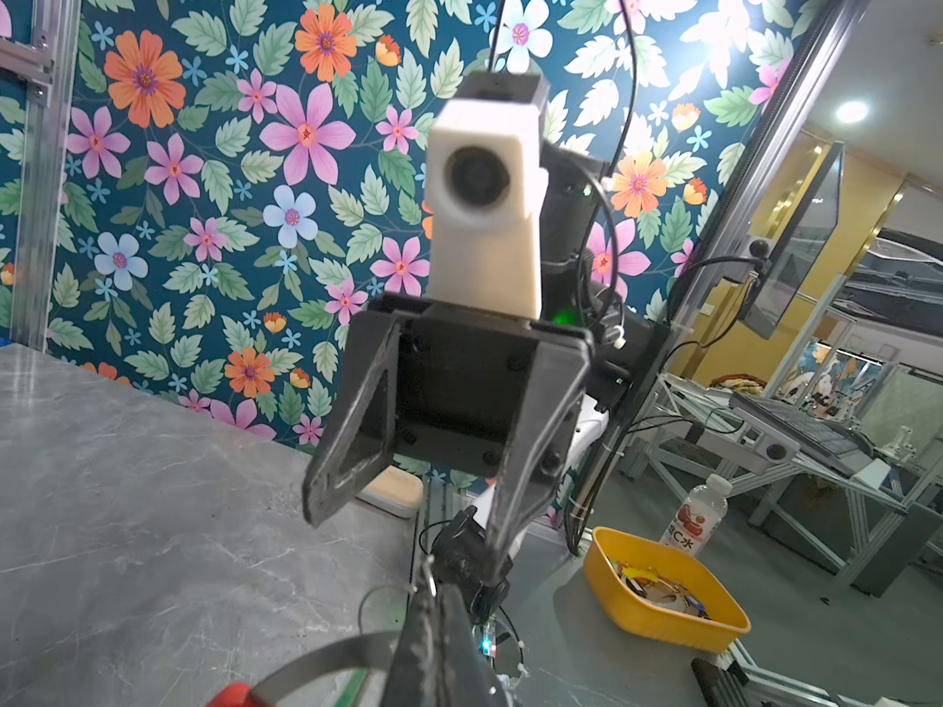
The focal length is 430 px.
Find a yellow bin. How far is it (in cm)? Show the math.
Pixel: (644, 620)
Edge pixels: (584, 569), (748, 619)
Size in pixels = sqrt((748 - 584)**2 + (619 - 569)**2) = 171 px
Physical size ~ 25.7 cm
Distance = focal length * physical size / size in pixels = 430 * 25.7 / 171 = 64.6 cm
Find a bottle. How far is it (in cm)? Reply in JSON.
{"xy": [703, 508], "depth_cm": 80.0}
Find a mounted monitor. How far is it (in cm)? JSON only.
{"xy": [814, 219], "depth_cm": 55.2}
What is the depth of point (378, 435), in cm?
18.1
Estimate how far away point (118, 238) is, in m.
0.703
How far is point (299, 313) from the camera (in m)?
0.735
